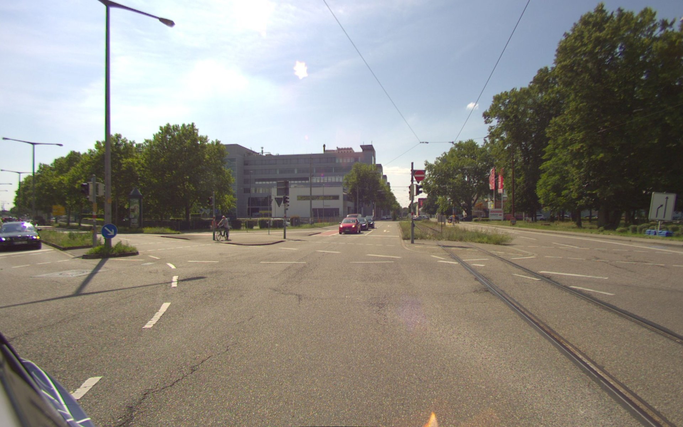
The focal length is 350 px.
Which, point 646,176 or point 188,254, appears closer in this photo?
point 188,254

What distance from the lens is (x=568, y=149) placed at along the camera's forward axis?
40.8m

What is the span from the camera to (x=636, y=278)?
8.15m

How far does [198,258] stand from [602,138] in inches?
1582

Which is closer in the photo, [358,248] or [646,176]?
[358,248]

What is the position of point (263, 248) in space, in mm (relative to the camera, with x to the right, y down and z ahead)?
(-3878, 1883, 18773)

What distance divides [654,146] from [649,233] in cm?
1765

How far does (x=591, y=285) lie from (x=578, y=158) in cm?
3282

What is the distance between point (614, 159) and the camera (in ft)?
123

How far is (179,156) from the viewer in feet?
168

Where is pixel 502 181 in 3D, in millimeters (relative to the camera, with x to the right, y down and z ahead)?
(33850, -6070, 72388)

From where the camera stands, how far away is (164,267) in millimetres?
10894

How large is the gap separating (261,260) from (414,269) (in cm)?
545

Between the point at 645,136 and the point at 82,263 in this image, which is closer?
the point at 82,263

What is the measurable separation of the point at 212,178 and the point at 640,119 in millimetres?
50725

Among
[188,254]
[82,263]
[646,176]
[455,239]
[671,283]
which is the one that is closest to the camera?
[671,283]

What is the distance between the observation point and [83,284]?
26.9ft

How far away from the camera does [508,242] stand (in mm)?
19159

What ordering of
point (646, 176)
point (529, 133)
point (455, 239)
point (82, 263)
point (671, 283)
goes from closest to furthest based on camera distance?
point (671, 283), point (82, 263), point (455, 239), point (646, 176), point (529, 133)

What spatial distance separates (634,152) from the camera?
41.7 m

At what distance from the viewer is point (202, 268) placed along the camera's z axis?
35.2 ft

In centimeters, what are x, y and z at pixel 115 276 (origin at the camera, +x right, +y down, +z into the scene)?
(-577, 163, 927)

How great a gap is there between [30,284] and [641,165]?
169 feet
